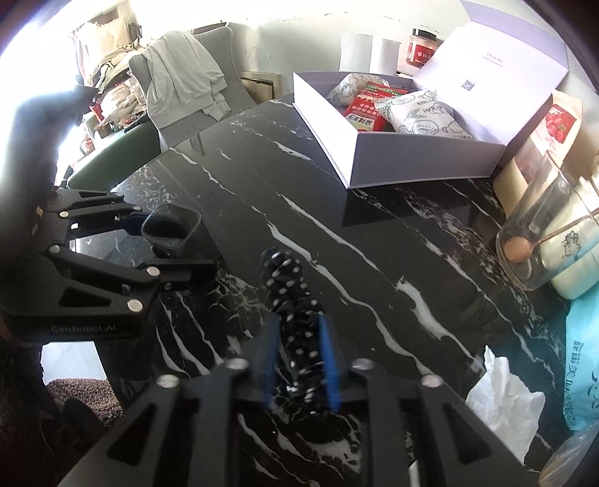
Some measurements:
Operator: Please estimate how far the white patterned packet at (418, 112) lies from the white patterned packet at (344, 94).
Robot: 0.129 metres
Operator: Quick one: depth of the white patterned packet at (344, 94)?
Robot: 0.256 metres
